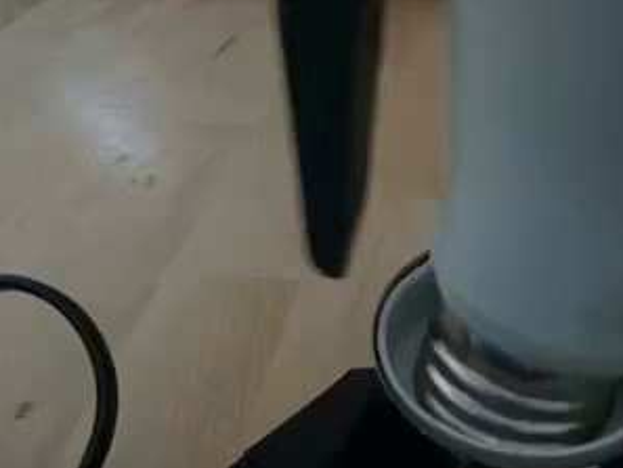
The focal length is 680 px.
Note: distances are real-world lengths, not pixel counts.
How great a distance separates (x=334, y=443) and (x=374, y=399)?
1.4cm

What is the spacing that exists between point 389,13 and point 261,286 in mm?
236

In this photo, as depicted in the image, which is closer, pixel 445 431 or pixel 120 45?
pixel 445 431

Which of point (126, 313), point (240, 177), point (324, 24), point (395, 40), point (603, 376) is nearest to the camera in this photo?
point (603, 376)

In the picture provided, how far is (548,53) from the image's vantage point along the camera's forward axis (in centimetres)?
4.3

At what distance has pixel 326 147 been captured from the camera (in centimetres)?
10.1

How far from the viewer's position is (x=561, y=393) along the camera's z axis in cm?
7.0

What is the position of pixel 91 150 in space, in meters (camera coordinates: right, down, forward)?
(-0.085, -0.033, 0.294)

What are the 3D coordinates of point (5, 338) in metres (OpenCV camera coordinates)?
(-0.085, 0.030, 0.208)

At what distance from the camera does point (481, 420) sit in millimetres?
74

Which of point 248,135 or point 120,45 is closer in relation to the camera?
point 248,135

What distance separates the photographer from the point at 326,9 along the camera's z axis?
0.098 metres

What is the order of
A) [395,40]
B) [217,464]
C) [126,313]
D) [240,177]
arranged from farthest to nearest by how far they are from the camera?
1. [395,40]
2. [240,177]
3. [126,313]
4. [217,464]

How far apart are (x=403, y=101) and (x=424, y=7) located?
0.120m

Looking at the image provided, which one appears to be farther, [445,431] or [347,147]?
[347,147]

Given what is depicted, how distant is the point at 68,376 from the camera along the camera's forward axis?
19.3 cm

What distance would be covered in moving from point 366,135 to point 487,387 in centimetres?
4.7

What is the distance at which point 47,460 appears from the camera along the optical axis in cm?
17.1

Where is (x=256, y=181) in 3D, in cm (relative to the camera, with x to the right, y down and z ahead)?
(-1.9, -1.9, 26.4)

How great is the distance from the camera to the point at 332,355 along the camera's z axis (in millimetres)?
187

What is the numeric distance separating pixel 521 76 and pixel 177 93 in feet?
0.985

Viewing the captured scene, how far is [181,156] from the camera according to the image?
285mm
